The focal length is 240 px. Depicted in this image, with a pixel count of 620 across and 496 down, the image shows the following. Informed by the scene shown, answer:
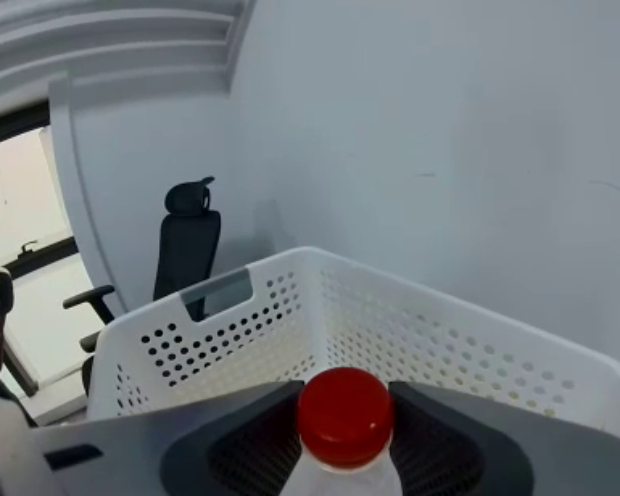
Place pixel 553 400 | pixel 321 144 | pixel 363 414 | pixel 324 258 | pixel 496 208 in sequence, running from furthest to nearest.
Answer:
pixel 321 144 > pixel 496 208 > pixel 324 258 > pixel 553 400 > pixel 363 414

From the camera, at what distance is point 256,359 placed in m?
0.320

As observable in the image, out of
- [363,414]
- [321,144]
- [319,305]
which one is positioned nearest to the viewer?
[363,414]

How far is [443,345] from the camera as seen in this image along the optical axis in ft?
0.625

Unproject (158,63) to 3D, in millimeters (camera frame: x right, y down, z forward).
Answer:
(-896, -1039, 1135)

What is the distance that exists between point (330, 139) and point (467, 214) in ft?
1.770

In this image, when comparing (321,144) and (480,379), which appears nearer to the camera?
(480,379)

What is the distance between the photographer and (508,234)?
45.7 cm

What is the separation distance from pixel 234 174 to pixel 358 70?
1.116 metres

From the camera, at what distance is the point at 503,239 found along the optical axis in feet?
1.542

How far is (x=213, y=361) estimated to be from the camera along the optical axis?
28.6cm

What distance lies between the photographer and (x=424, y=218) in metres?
0.635

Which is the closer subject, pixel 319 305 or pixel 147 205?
pixel 319 305

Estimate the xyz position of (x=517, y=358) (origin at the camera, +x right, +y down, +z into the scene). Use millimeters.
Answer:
(153, 84, 133)

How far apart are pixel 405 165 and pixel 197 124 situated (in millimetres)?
1301

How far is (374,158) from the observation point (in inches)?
28.10

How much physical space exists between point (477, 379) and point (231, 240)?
1.660 m

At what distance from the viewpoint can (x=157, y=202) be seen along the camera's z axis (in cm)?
134.8

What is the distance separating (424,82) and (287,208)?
82.3 cm

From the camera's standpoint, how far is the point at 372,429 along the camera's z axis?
0.070 metres

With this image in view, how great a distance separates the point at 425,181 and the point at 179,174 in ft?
4.491

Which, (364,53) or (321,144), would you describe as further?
(321,144)

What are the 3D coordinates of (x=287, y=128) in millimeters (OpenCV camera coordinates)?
(-107, -519, 1014)
